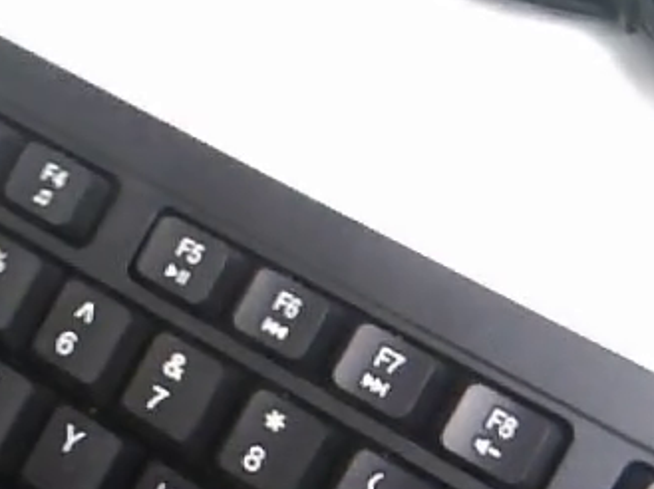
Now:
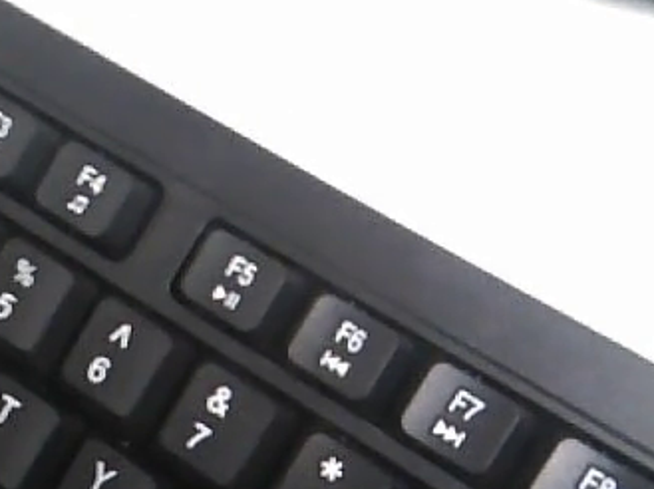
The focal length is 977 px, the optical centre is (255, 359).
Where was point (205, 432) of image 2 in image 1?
[163, 394]
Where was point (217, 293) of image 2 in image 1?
[169, 271]
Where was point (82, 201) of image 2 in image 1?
[46, 195]
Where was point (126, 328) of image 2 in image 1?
[89, 306]
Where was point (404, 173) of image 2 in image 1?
[335, 165]
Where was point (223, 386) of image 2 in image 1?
[177, 353]
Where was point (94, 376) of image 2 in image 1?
[62, 349]
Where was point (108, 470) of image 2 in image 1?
[77, 432]
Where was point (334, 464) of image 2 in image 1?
[277, 416]
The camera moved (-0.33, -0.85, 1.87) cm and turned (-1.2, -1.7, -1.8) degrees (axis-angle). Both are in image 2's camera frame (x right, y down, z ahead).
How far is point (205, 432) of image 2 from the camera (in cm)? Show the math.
In image 1: (163, 394)
Lens distortion: small
With the camera's turn undone = (163, 394) rotated by (1.2, 1.7, 1.8) degrees = (191, 371)
Shift in y = 371 - 432 = -61 px
Pixels from centre = 371 - 359 = 12 px
Depth = (focal length × move down - pixels from centre × move ahead) / shift = (977 × (-0.85) - 12 × 1.87) / (-61) = (-830.45 - 22.44) / (-61) = -852.89 / (-61) = 14.0 cm
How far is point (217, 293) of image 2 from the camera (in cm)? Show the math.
In image 1: (169, 271)
Lens distortion: small
With the camera's turn undone = (169, 271) rotated by (1.2, 1.7, 1.8) degrees = (201, 248)
Shift in y = 248 - 293 = -45 px
Pixels from centre = 248 - 359 = -111 px
Depth = (focal length × move down - pixels from centre × move ahead) / shift = (977 × (-0.85) - (-111) × 1.87) / (-45) = (-830.45 - (-207.57)) / (-45) = -622.88 / (-45) = 13.8 cm
